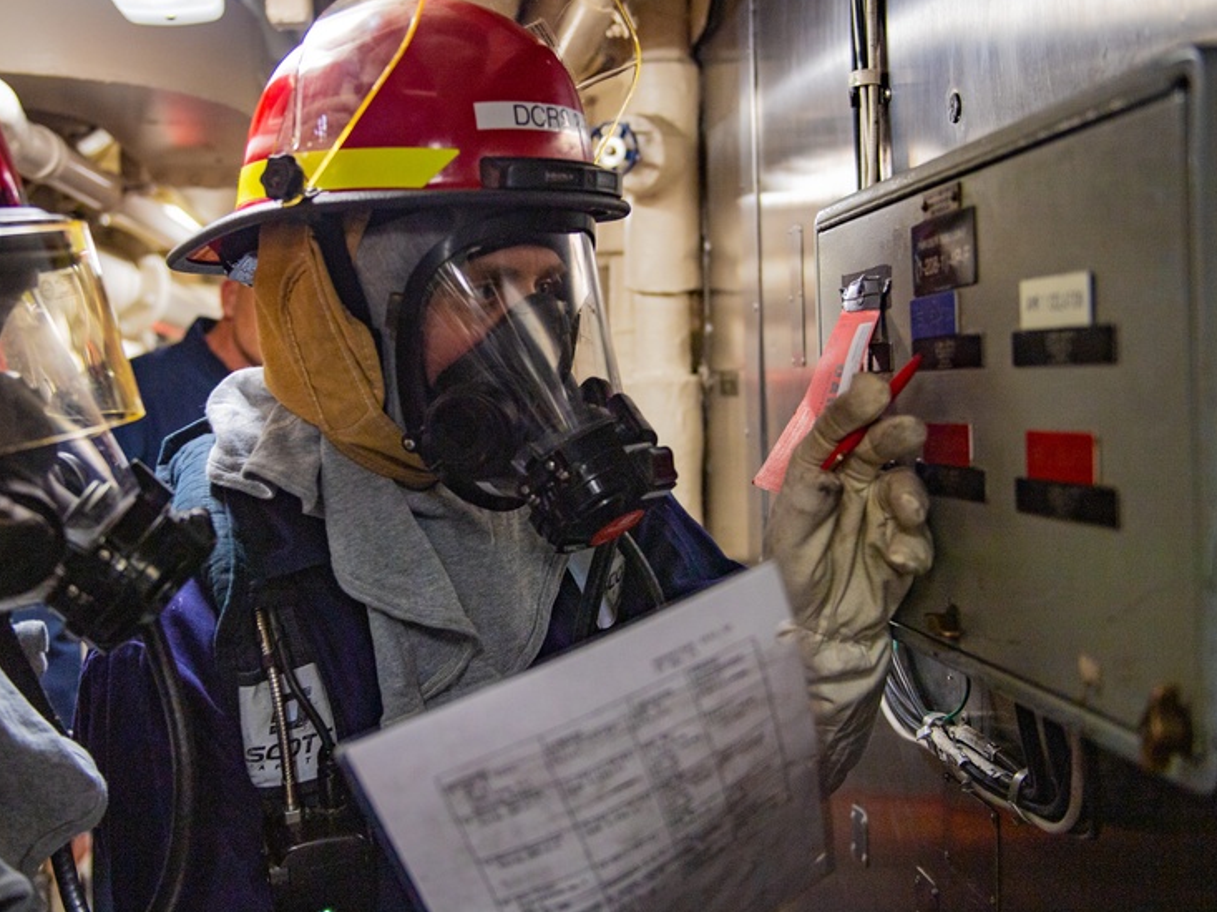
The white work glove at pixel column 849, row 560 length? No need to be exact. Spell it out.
Twenty-five centimetres.
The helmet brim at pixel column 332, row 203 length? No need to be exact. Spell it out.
Thirty-one centimetres.
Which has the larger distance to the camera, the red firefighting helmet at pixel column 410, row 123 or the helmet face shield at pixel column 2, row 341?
The red firefighting helmet.
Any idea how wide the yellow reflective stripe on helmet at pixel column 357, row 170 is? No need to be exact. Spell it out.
Three centimetres.
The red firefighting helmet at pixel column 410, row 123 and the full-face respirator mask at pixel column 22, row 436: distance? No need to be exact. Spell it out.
Thirty-two centimetres.
